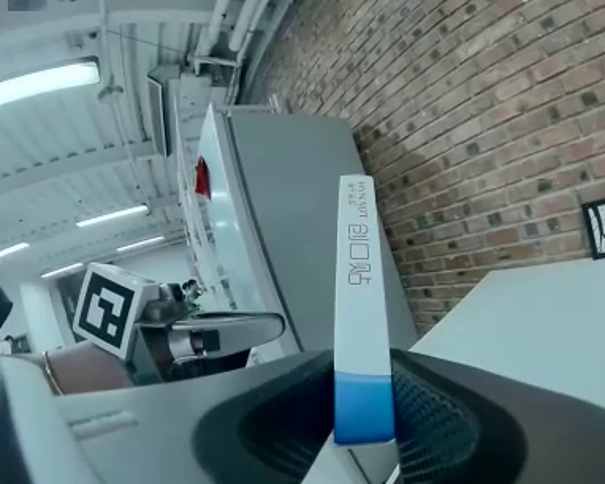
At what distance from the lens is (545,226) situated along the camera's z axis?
0.44m

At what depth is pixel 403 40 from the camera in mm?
657

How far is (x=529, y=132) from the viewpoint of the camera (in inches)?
16.37

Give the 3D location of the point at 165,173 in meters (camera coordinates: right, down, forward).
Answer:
(-2.116, -1.017, 3.511)

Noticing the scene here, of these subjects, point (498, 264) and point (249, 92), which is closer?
point (498, 264)

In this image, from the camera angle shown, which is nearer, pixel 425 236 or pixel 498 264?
pixel 498 264

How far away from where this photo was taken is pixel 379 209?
3.304 ft

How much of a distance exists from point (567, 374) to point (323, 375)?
342 mm

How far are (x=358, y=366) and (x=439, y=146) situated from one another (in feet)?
2.68

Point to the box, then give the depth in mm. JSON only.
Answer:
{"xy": [360, 313], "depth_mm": 102}

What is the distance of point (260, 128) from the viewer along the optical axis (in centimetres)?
75.7

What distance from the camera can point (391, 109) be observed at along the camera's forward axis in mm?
800

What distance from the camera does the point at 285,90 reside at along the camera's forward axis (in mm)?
1427

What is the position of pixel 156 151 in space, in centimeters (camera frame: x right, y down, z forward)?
(-181.9, -107.1, 273.3)

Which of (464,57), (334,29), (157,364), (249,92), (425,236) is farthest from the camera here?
(249,92)

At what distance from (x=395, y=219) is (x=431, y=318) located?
467 millimetres

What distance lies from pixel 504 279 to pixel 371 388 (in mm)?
692

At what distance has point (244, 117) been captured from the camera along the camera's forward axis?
738 millimetres
